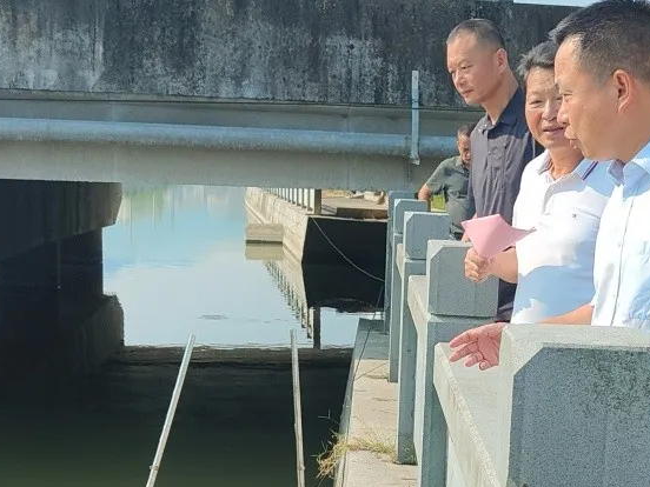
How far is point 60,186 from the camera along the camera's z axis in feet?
54.0

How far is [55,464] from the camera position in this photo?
8866 millimetres

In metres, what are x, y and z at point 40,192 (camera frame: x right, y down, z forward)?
(-4.28, -0.77, 15.33)

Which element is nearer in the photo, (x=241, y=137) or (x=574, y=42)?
(x=574, y=42)

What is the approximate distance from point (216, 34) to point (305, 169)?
1140 millimetres

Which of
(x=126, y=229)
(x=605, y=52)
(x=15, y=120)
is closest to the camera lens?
(x=605, y=52)

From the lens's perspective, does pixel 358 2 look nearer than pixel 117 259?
Yes

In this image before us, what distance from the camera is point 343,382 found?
12156 mm

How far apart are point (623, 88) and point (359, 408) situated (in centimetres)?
466

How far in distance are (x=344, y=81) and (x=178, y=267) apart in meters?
20.2

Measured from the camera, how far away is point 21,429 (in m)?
9.94

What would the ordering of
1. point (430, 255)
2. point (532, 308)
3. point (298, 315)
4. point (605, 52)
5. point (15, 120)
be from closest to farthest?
point (605, 52)
point (532, 308)
point (430, 255)
point (15, 120)
point (298, 315)

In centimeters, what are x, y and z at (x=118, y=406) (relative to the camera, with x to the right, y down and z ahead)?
(-223, 176, 1091)

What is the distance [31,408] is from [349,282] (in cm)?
1216

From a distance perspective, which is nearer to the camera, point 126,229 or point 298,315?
point 298,315

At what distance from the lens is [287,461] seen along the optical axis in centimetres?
909

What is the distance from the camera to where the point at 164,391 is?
38.3 ft

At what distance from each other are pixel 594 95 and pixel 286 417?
29.1ft

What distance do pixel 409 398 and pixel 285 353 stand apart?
29.6ft

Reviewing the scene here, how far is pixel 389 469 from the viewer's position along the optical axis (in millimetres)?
5173

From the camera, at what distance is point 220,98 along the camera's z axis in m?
6.89

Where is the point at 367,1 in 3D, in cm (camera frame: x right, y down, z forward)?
(28, -161, 699)

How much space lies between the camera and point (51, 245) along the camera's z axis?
17.6m
